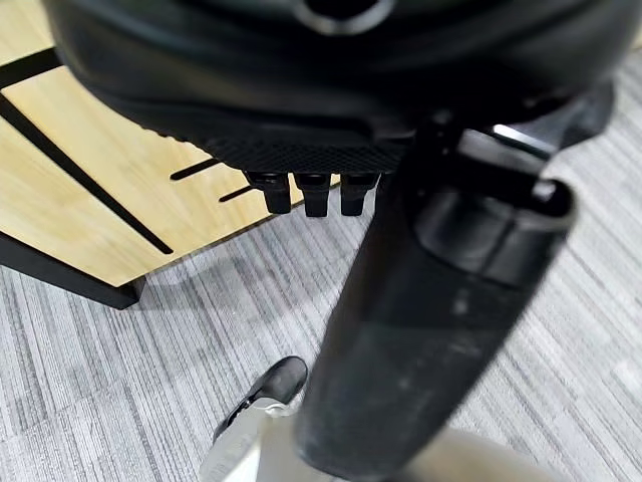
The point at (258, 68) — depth? Tell me briefly.
=> It's roughly 4.4 cm from the lens.
How much greater is the camera distance to the point at (116, 204) than to the point at (230, 64)? Tell me briefly.
=> It's 36.3 cm farther away.
Is the point at (54, 143) less than 20 cm away from where the picture was taken?
=> No
How far is it from the point at (116, 204) over to the point at (54, 143)? Tell me briefly.
=> About 11.5 cm, straight-line.
Along the viewing direction, how far away is the point at (235, 166)? Tell me briefly.
=> Maybe 8.7 cm.
